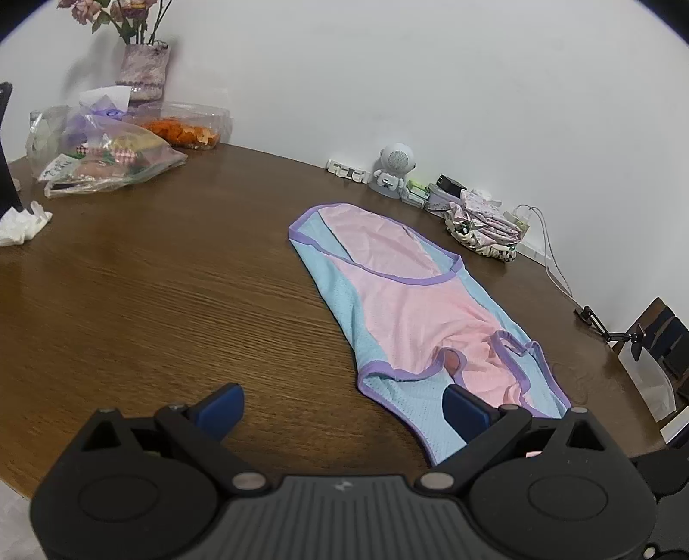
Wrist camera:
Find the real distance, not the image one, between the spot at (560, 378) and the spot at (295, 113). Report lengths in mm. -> 764 mm
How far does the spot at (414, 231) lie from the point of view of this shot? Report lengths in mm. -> 561 mm
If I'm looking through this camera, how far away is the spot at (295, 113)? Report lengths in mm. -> 661 mm
